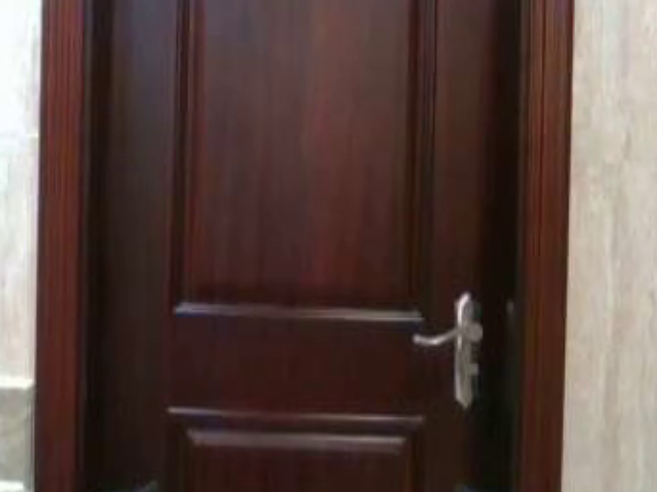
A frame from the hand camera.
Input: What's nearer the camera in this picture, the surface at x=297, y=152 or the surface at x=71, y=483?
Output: The surface at x=71, y=483
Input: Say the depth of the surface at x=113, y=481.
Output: Roughly 1.030 m
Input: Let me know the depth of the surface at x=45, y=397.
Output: Roughly 0.920 m
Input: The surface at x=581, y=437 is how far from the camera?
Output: Roughly 1.025 m
